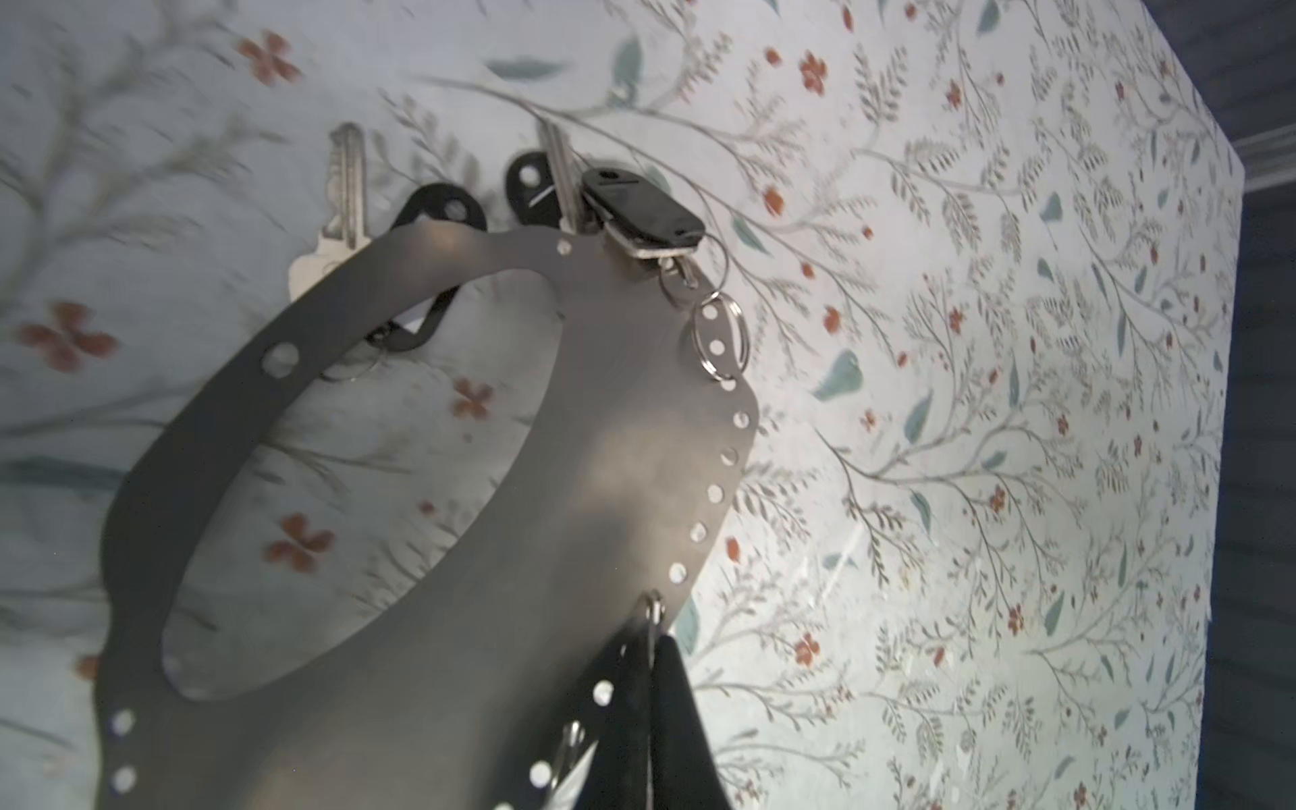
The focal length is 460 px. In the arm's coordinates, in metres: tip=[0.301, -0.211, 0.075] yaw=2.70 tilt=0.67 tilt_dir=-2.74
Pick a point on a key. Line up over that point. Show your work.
Key: pixel (344, 234)
Where the gripper would land: (555, 575)
Offset right in the picture ≈ -0.058 m
Offset up in the picture ≈ 0.094 m
Picture right, in the arm's axes = (cos(yaw), sin(yaw)) = (cos(2.70), sin(2.70)) = (-0.904, 0.427)
Picture up, in the arm's axes = (-sin(yaw), cos(yaw)) = (-0.427, -0.904)
Move = offset right * picture right + offset up * picture up = -0.058 * (-0.904, 0.427) + 0.094 * (-0.427, -0.904) = (0.012, -0.110) m
Target = tip + move = (0.301, -0.211) + (0.012, -0.110) = (0.313, -0.321) m
Distance to move = sqrt(0.012^2 + (-0.110)^2) = 0.111 m
Lined up to begin with (within 0.02 m)? 0.111 >= 0.02, so no
